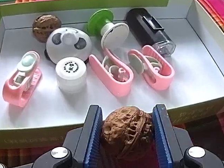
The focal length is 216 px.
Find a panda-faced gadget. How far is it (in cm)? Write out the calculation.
Position in the image: (68, 42)
Opposite edges: (45, 46), (92, 43)
Span in pixels = √((92 − 45)² + (46 − 43)²) = 47 px
Actual span ≈ 4.6 cm
Distance = focal length × actual span ÷ span in pixels = 216 × 4.6 ÷ 47 = 21.1 cm
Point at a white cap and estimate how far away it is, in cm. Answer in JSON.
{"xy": [71, 73], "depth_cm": 17.4}
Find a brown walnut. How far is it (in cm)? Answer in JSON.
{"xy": [126, 135], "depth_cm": 10.0}
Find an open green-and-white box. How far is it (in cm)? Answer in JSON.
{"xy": [51, 112], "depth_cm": 16.7}
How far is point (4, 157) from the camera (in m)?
0.133
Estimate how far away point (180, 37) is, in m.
0.257
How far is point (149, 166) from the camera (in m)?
0.149
